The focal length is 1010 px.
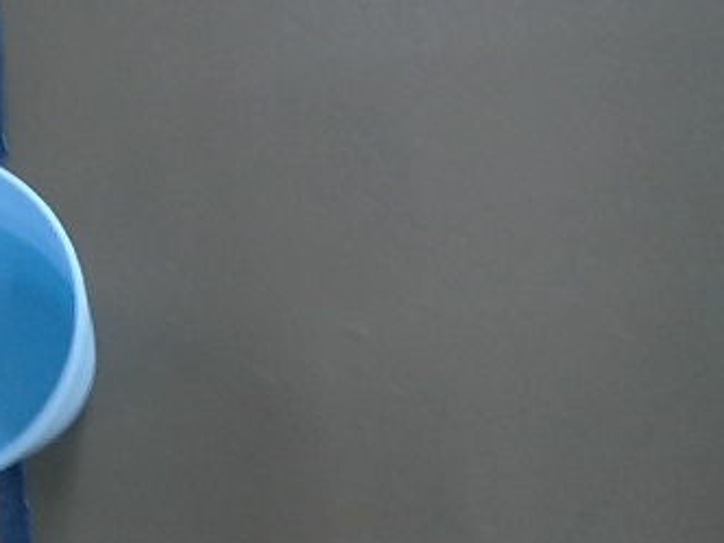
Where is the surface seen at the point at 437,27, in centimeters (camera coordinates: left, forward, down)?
(-2.4, 33.1, -7.9)

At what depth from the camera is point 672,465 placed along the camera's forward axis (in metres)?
0.31

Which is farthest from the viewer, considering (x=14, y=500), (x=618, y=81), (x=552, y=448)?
(x=618, y=81)

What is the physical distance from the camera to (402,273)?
314mm

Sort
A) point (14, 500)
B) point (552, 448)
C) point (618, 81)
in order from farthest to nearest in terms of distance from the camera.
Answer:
point (618, 81) > point (552, 448) > point (14, 500)

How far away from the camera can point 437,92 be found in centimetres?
32.7

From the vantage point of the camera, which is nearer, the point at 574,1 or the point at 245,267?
the point at 245,267

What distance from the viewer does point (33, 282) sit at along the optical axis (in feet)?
0.97

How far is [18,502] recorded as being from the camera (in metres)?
0.29

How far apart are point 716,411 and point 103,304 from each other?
0.19 metres

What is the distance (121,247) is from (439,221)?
0.325 feet

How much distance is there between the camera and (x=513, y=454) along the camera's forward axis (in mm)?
307

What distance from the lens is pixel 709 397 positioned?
1.038 feet

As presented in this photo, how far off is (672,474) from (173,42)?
203mm

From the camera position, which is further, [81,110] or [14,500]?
[81,110]

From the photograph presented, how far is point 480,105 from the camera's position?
328 millimetres

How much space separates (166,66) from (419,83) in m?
0.08

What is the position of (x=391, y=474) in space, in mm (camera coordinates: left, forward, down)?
(-8, 302, 60)

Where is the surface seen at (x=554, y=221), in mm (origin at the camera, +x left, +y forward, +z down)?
(-59, 323, -15)

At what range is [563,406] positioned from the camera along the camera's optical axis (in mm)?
311

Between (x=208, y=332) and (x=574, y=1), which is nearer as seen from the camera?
(x=208, y=332)

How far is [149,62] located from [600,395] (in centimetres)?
17.4

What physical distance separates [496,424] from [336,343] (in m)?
0.05
